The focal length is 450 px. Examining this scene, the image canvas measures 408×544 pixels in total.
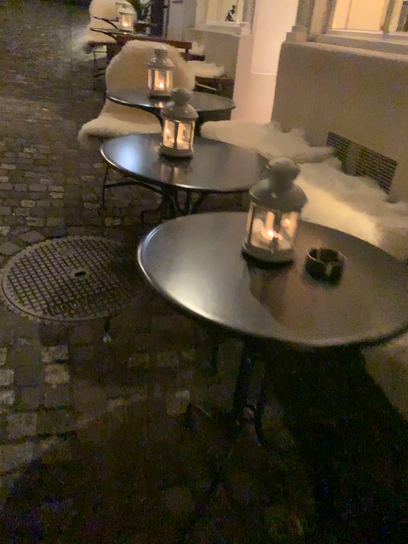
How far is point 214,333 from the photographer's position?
1.85 m

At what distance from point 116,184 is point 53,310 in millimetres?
1291

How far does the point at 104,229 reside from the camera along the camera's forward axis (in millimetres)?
2537

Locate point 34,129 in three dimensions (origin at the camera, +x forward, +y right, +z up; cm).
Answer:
(370, -139, 112)

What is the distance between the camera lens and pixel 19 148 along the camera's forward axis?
332 centimetres

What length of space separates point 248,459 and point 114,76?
87.6 inches

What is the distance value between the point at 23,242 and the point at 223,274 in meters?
1.78

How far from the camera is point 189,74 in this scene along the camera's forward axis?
2.66 m

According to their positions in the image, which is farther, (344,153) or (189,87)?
(189,87)

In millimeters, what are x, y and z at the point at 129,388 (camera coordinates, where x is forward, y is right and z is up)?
(1598, -260, -435)

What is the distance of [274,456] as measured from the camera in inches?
55.2

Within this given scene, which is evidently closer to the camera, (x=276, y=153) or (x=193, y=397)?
(x=193, y=397)

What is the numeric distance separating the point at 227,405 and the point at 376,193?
0.99 meters

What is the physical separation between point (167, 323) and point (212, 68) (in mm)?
2163

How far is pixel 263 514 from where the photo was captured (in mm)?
1248

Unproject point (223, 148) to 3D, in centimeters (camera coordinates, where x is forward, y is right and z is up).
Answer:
(165, 7, 43)

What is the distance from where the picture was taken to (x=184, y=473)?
4.40 feet

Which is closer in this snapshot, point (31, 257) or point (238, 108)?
point (31, 257)

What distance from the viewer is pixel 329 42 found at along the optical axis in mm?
2236

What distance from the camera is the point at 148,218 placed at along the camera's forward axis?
104 inches

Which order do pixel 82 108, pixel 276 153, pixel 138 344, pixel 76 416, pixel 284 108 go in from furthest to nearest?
pixel 82 108 → pixel 284 108 → pixel 276 153 → pixel 138 344 → pixel 76 416

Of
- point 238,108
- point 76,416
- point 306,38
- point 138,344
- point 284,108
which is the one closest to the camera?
point 76,416

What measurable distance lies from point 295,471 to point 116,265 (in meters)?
1.31
